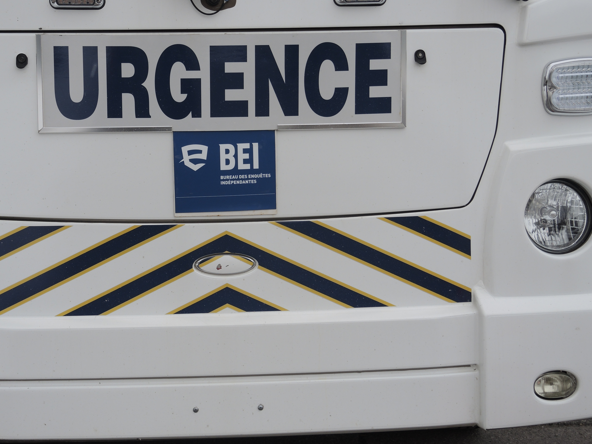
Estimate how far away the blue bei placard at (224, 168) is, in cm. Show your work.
Edge pixels: (174, 172), (276, 172)
Physical span ≈ 25.3 cm
Span in the image = 276 − 174 = 102 px
Focal length ≈ 1410 px
Depth = focal length × physical span ÷ span in the image = 1410 × 25.3 ÷ 102 = 349.7 cm
